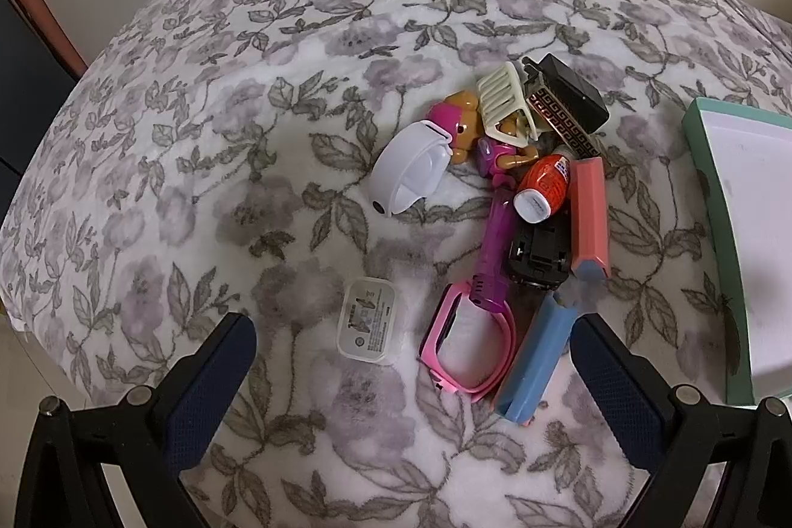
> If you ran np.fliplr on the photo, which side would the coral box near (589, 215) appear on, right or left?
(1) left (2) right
(1)
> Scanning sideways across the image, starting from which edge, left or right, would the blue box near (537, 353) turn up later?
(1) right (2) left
(2)
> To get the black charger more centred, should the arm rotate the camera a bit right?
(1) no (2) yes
(2)
